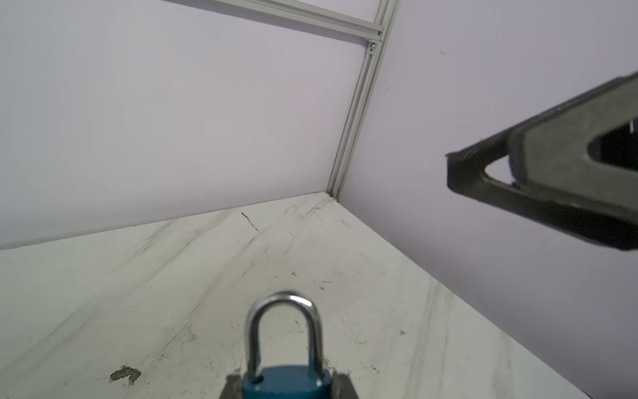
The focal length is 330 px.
Give me the range from the camera to point (48, 375). -> approx. 13.5 inches
i need the depth for point (383, 120) -> approx. 33.0 inches
At what distance from the camera does point (214, 304) appear? -> approx. 19.4 inches
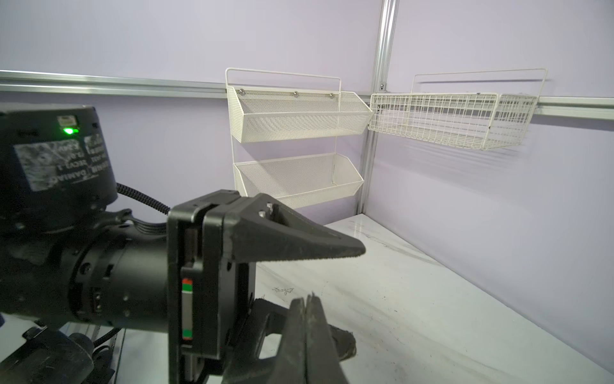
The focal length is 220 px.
Give me the range from the camera to point (269, 330). -> approx. 6.1 inches
i need the depth for point (346, 108) -> approx. 23.8 inches
At what distance from the camera does point (285, 213) appear? -> approx. 5.8 inches
